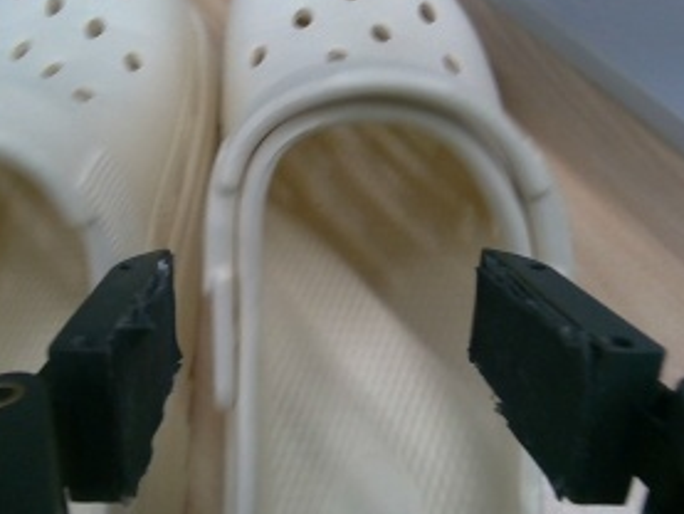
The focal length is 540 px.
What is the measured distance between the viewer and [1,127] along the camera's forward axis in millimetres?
96

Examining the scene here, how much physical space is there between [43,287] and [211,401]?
75 mm

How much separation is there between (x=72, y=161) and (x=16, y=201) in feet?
0.380

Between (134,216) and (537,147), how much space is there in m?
0.181

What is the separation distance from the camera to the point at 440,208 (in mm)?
209

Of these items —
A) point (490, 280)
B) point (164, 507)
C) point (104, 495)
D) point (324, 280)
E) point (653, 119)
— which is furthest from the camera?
point (653, 119)

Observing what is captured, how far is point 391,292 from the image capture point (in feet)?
0.687

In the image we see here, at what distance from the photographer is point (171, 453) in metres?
0.182

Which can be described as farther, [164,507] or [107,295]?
[164,507]

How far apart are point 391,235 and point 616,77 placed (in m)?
0.124

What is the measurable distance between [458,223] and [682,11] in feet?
0.500

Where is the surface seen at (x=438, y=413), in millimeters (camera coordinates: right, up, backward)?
(33, -55, -195)

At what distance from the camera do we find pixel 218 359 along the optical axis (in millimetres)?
135

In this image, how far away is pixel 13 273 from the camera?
18.6 centimetres

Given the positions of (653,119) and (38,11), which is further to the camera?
(653,119)

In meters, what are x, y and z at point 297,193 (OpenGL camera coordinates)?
(-0.018, 0.025, -0.215)

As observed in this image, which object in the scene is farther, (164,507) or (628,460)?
(164,507)

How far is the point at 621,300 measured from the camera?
213 mm

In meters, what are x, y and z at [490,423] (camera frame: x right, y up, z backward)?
(0.050, -0.058, -0.192)

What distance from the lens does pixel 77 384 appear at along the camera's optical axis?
6.5 centimetres

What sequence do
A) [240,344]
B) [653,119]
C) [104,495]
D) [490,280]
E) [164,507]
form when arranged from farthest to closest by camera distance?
[653,119]
[164,507]
[240,344]
[490,280]
[104,495]

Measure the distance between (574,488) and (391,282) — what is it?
0.136m

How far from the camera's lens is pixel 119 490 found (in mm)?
69
